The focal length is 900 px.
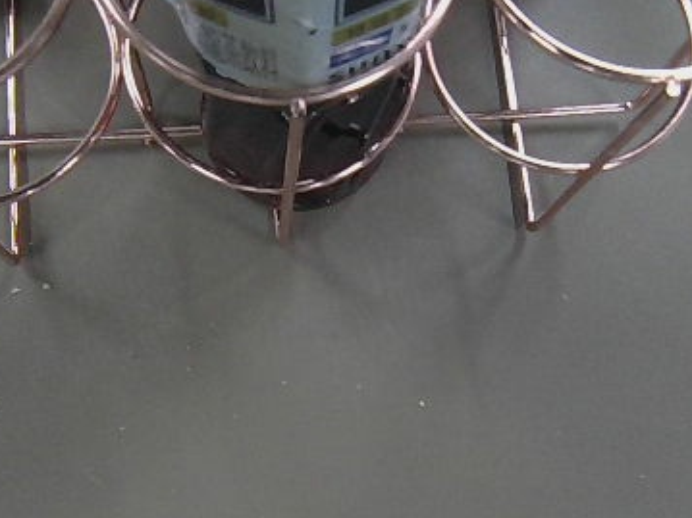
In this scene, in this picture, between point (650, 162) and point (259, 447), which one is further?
point (650, 162)

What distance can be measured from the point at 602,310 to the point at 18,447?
205mm

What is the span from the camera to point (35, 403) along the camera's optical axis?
0.292m

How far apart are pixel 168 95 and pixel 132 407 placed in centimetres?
11.2

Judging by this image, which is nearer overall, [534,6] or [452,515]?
[452,515]

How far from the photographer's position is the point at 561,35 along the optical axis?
34.8cm

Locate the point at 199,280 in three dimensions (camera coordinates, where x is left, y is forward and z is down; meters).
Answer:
(0.050, 0.309, 0.007)

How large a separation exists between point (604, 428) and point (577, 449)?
1.2 cm

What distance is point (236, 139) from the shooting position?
25.9 cm

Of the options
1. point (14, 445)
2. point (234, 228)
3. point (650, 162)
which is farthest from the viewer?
point (650, 162)

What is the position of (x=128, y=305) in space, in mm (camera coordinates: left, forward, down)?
(74, 304, 16)

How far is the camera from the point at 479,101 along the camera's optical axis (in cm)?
33.7

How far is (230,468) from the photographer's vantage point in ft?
0.959

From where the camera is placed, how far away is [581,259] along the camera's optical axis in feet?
1.064

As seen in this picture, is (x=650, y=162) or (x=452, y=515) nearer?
(x=452, y=515)

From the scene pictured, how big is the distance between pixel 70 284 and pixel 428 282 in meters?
0.123

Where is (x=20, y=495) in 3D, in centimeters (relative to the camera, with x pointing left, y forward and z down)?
(10.5, 28.4, 7.7)

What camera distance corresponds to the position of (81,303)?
0.994 ft

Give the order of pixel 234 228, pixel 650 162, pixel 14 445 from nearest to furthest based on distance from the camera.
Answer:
pixel 14 445, pixel 234 228, pixel 650 162

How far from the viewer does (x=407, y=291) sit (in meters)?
0.315

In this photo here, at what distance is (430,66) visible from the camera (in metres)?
0.275

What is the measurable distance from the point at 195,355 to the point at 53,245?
0.062m

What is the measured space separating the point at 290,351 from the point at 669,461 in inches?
5.40
